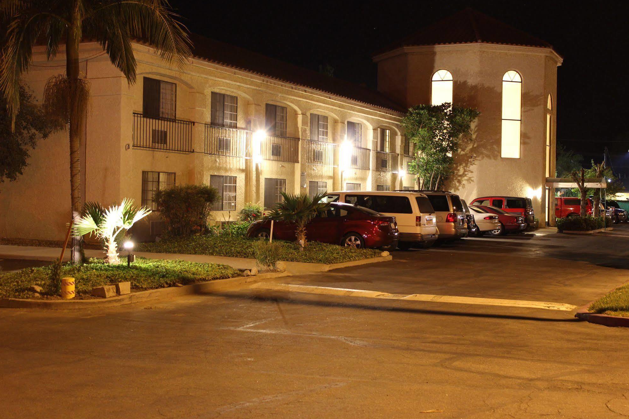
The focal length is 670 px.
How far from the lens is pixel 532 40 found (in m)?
40.5

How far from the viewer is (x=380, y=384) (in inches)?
266

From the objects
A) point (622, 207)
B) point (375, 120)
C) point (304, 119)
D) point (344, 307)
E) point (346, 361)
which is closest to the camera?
point (346, 361)

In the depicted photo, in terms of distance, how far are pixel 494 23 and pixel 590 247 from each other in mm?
21142

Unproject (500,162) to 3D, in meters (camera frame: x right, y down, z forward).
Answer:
(11.11, -2.81, 39.83)

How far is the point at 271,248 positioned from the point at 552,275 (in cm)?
703

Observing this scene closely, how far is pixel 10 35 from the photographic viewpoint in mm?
13893

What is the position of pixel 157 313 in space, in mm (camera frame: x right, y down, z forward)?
(-2546, 1683, 10807)

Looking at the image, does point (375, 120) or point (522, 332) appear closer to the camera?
point (522, 332)

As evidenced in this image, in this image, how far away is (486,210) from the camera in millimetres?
31410

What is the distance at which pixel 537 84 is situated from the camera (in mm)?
39860

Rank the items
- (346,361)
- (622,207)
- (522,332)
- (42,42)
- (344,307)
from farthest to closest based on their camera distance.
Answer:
(622,207), (42,42), (344,307), (522,332), (346,361)

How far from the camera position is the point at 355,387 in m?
6.62

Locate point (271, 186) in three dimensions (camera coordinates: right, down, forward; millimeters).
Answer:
(-1895, -1024, 29394)

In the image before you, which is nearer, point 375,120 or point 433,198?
point 433,198

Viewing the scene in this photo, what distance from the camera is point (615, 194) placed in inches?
2117

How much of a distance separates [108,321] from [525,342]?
6016mm

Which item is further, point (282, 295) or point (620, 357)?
point (282, 295)

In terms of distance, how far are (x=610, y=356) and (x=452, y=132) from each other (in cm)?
3071

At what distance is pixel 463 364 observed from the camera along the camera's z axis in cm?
761

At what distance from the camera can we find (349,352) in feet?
26.8

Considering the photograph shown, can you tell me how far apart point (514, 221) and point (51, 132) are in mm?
21040

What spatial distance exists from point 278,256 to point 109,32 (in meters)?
6.34
